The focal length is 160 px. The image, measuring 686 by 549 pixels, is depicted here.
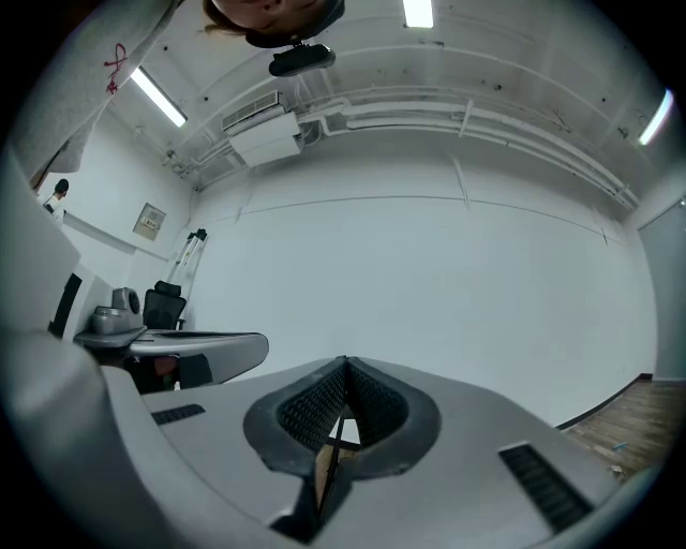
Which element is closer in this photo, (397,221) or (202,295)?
(397,221)

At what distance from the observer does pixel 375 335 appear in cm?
106.6

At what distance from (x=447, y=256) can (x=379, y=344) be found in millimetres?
807

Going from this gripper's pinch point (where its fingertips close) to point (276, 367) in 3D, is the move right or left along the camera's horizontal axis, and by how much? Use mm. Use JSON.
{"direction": "left", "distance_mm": 558}

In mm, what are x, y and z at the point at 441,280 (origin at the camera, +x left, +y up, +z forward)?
(-686, -44, 1058)

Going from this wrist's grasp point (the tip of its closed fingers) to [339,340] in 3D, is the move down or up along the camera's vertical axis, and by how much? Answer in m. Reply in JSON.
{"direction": "down", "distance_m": 0.423}

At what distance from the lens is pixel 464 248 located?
1069 mm

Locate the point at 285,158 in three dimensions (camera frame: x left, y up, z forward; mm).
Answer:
(829, 1627, 1914)

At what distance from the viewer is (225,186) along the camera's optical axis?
7.089ft

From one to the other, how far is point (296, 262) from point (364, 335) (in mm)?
829

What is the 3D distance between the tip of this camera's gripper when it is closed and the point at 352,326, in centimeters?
106.5

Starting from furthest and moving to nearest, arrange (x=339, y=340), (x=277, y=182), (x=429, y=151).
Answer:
1. (x=277, y=182)
2. (x=429, y=151)
3. (x=339, y=340)

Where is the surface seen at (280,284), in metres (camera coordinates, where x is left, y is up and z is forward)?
(0.566, -0.092, 1.362)

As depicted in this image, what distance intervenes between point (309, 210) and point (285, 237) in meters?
0.350

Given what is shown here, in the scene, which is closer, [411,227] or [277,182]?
[411,227]

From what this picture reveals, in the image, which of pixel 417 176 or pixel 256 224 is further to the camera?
pixel 256 224

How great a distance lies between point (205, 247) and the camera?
185.4 centimetres

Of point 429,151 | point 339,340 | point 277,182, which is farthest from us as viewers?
point 277,182

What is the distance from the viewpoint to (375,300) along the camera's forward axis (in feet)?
3.711

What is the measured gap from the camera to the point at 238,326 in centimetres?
136.0

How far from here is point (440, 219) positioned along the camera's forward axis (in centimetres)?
117.6

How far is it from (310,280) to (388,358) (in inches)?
32.67

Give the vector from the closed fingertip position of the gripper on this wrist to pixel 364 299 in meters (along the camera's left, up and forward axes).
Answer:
(-0.152, -0.131, 1.045)

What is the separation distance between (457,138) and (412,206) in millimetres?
1299

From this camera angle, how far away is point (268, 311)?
131.9 cm

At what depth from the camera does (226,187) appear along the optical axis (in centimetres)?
214.0

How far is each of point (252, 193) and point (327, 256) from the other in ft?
5.009
